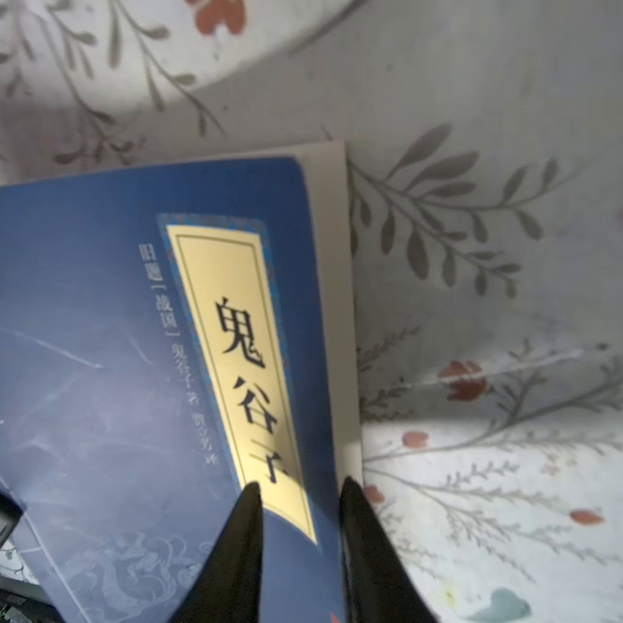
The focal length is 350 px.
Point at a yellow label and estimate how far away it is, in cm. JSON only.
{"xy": [221, 260], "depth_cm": 7.4}
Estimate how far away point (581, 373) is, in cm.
8.2
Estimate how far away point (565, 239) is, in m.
0.07
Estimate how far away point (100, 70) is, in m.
0.10
